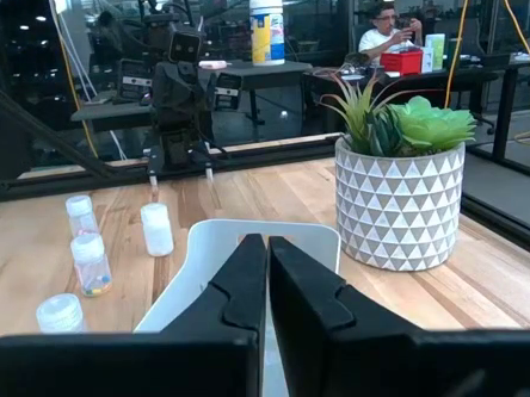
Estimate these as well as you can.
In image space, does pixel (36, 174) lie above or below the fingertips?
Above.

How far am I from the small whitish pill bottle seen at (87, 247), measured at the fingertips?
0.342 m.

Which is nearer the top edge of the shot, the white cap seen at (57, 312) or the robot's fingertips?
The robot's fingertips.

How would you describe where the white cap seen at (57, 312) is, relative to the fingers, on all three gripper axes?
Left: 0.147 m, down: 0.143 m, forward: 0.149 m.

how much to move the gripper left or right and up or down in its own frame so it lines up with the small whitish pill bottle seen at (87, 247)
Left: 0.164 m, down: 0.149 m.

